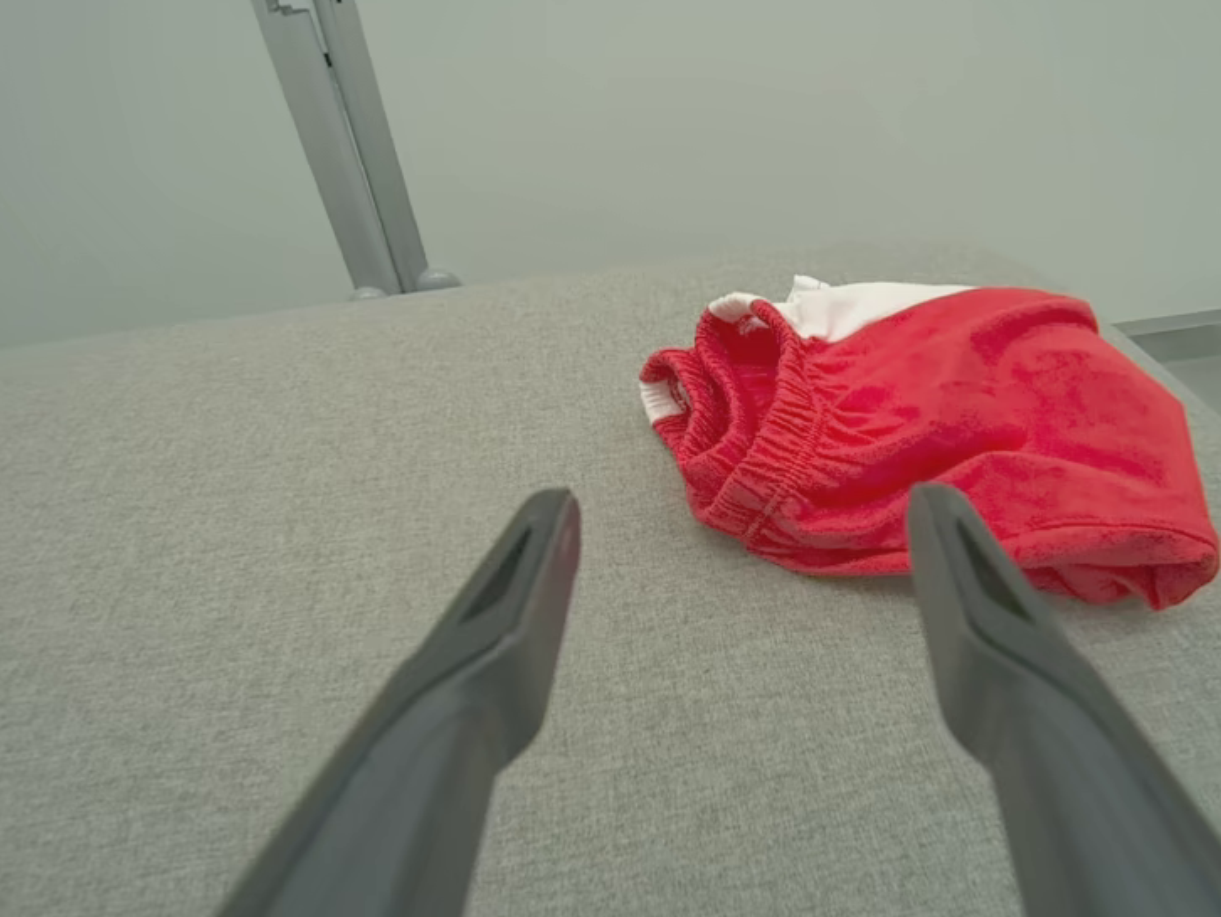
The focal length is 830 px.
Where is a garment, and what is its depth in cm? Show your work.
Pixel: (858, 391)
Opposite edges: (644, 403), (1192, 459)
Span in pixels = sqrt((1192 - 644)**2 + (459 - 403)**2) = 551 px
Actual span ~ 18.4 cm
Depth = focal length * actual span / span in pixels = 830 * 18.4 / 551 = 27.7 cm
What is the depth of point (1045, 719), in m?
0.073
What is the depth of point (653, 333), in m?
0.382
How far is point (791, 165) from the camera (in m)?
0.740
